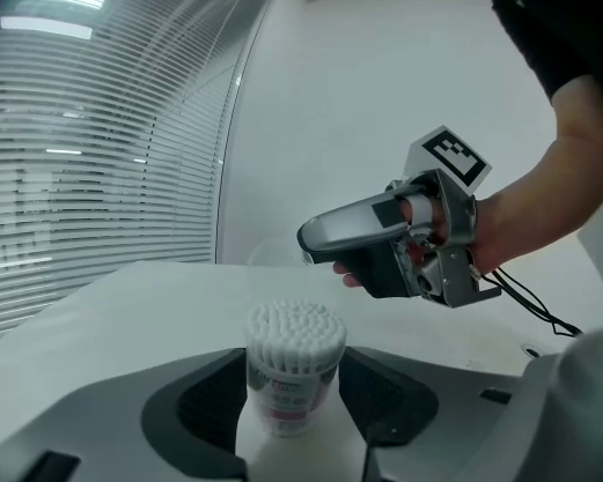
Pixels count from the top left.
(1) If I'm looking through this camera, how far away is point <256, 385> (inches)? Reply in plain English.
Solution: Along the camera's viewing axis, point <256, 385> is 2.9 inches out.
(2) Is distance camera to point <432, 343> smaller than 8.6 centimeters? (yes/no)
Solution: No.
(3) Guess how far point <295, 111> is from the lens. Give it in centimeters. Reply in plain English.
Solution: From the lens, point <295, 111> is about 65.5 centimeters away.
